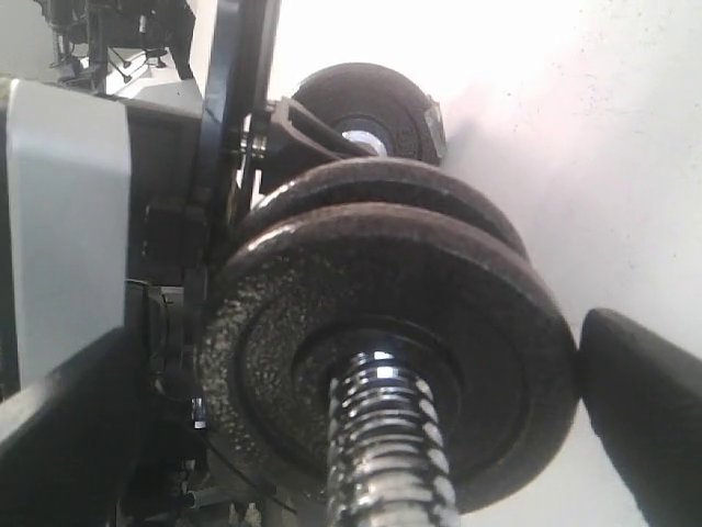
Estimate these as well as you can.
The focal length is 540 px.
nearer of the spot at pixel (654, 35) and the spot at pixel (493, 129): the spot at pixel (654, 35)
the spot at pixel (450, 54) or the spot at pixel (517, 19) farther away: the spot at pixel (450, 54)
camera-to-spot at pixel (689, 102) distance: 20 cm
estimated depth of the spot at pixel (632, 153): 22 cm
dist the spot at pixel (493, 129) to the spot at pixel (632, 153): 8 cm
